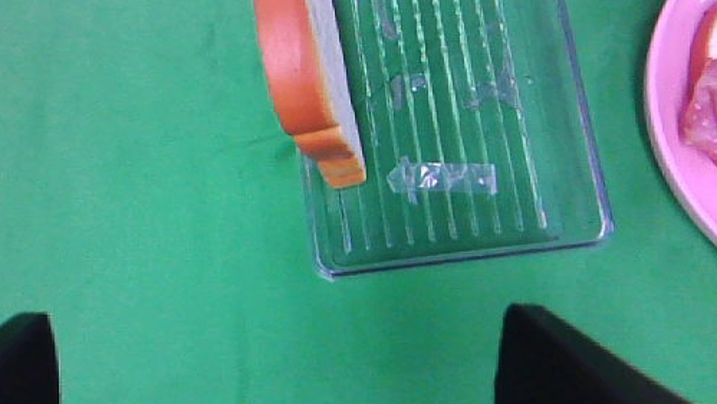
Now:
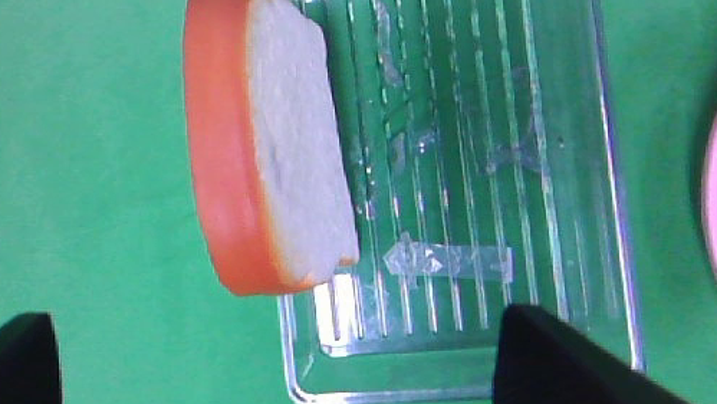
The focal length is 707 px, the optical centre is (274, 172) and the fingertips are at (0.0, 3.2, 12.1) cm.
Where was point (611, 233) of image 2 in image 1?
[577, 148]
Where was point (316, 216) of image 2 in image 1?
[343, 102]
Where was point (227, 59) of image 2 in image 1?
out of view
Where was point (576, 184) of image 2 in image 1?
[544, 112]
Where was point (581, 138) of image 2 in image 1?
[545, 75]
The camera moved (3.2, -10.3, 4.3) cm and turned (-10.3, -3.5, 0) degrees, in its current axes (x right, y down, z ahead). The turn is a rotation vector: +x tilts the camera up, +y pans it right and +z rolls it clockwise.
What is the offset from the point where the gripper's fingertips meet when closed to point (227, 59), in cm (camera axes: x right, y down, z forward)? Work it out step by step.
Same point in image 1: out of view, so can't triangulate
Depth by eye ≈ 20.2 cm
Right of the camera = (x - centre x) * depth / focal length = (227 - 274) * 20.2 / 707 = -1.3 cm
Down from the camera = (y - centre y) * depth / focal length = (59 - 172) * 20.2 / 707 = -3.2 cm
From the fingertips = (right, down, depth) - fingertips = (-1.3, -3.2, 20.2) - (0.0, 3.2, 12.1) = (-1.3, -6.4, 8.1) cm
Between the fingers? no
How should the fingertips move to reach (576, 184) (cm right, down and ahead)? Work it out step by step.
Same point in image 1: (544, 112)
Lens distortion: small
Corrected for the turn = (544, 112) rotated by (10.3, 3.5, 0) degrees = (605, -23)
Parallax in y = -23 - 184 = -207 px
Pixels from centre = -23 - 172 = -195 px
Depth = (focal length * move down - pixels from centre * move ahead) / parallax = (707 * (-10.3) - (-195) * 4.3) / (-207) = (-7282.1 - (-838.5)) / (-207) = -6443.6 / (-207) = 31.1 cm
Right of the camera = (x - centre x) * depth / focal length = (576 - 274) * 31.1 / 707 = 13.3 cm
Down from the camera = (y - centre y) * depth / focal length = (184 - 172) * 31.1 / 707 = 0.5 cm
From the fingertips = (right, down, depth) - fingertips = (13.3, 0.5, 31.1) - (0.0, 3.2, 12.1) = (13.3, -2.7, 19.0) cm
Between the fingers? no
